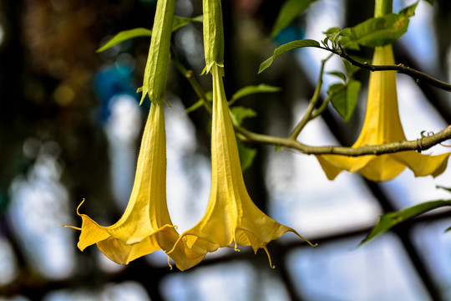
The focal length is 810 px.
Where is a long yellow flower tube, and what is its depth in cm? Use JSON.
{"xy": [230, 191], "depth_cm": 67.8}
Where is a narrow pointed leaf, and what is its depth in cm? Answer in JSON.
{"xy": [287, 48], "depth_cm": 70.6}
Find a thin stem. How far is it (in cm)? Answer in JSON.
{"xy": [311, 103], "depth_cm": 87.3}
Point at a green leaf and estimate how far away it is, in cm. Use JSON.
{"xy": [145, 32], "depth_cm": 85.3}
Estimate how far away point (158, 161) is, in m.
0.713
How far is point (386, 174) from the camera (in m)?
0.802
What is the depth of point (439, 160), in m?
0.780
